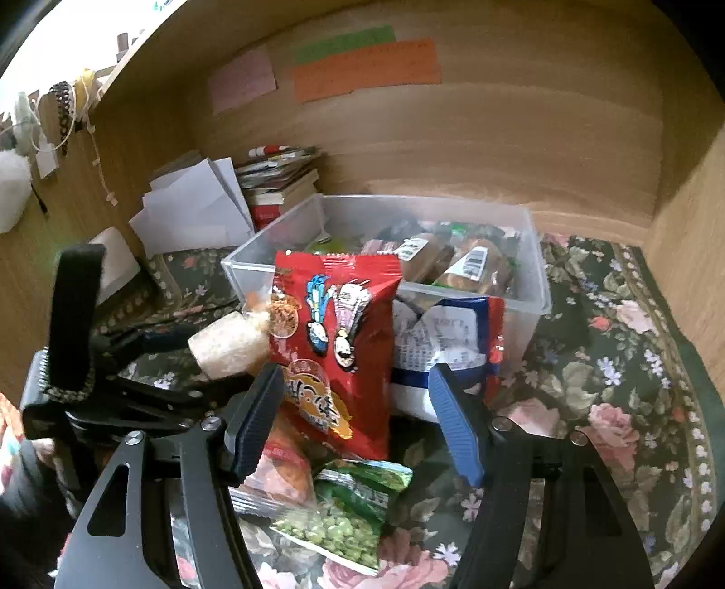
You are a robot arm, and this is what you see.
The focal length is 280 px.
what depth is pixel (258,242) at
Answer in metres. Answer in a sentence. The depth of pixel (258,242) is 0.261 m.
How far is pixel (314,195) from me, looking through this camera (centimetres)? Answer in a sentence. The distance between the lens and pixel (314,195) is 32.9 cm.
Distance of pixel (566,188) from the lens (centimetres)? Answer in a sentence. Pixel (566,188) is at a depth of 26.1 cm.
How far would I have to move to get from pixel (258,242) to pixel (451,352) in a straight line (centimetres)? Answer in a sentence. Pixel (451,352) lies at a distance from pixel (258,242) of about 21.0 cm.
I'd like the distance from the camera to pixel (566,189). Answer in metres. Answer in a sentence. The distance between the lens and pixel (566,189) is 0.261 m.
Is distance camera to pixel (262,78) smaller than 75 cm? yes
